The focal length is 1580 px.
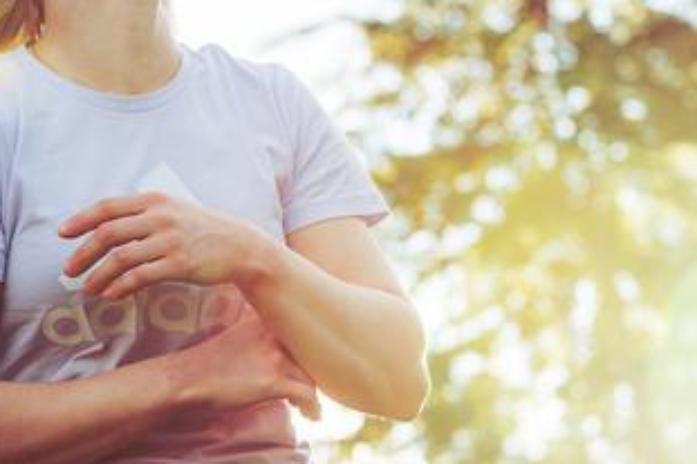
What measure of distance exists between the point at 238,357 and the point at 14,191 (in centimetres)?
41

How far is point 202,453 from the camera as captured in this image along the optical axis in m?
2.25

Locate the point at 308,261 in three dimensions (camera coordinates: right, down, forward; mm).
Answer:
(-59, 43, 2332)

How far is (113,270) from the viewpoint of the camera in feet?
6.78

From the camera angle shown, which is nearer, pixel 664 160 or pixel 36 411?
pixel 36 411

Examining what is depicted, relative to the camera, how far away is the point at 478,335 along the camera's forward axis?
12.3 meters

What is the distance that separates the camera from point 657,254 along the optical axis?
1194 cm

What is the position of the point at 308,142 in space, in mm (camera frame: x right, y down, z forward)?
(-66, -148, 2598)

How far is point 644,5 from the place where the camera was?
1063 centimetres

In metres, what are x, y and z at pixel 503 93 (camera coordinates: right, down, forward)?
(1.07, -0.97, 10.91)

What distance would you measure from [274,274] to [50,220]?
34 centimetres

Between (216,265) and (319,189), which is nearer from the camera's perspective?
(216,265)

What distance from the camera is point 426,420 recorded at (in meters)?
12.1

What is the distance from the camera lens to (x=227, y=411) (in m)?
2.19

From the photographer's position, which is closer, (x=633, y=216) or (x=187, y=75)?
(x=187, y=75)

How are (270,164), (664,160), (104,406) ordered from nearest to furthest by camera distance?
(104,406) < (270,164) < (664,160)

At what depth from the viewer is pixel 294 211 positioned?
2.54m

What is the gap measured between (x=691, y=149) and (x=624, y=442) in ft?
10.8

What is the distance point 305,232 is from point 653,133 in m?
8.05

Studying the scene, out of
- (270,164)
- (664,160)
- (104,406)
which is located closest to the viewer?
(104,406)

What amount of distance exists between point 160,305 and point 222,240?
210 mm

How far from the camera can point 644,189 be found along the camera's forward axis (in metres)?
10.9

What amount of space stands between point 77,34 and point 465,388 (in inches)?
395
